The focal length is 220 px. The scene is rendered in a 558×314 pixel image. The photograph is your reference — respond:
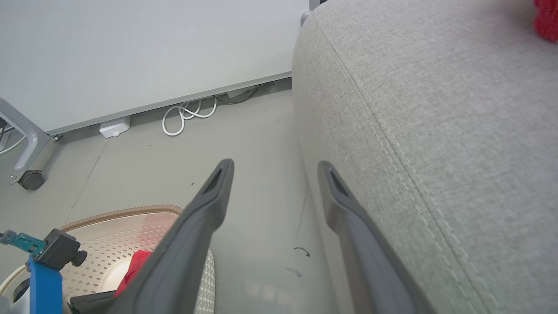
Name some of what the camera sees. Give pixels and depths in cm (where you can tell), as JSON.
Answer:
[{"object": "grey seat", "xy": [435, 109], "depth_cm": 13.0}, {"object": "caster", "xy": [30, 179]}]

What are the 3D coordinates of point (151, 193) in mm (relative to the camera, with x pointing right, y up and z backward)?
(-332, -103, -559)

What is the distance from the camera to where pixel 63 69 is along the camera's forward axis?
1.836 ft

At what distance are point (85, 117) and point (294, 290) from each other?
0.822 m

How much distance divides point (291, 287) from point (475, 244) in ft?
1.172

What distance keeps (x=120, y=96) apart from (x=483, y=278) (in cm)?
84.5

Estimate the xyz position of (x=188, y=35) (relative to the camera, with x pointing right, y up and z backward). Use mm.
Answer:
(-235, 319, -560)

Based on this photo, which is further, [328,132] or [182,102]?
[182,102]

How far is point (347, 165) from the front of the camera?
168mm

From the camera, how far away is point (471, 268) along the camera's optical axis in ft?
0.290

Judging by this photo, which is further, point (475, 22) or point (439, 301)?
point (475, 22)

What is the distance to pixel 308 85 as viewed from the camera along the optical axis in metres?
0.262

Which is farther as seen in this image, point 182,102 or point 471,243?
point 182,102

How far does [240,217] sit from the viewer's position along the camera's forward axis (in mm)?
482

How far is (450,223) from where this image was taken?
0.329 feet

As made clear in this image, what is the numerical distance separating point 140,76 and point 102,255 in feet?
1.586

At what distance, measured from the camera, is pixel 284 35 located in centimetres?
60.1

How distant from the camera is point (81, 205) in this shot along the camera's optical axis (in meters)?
0.570
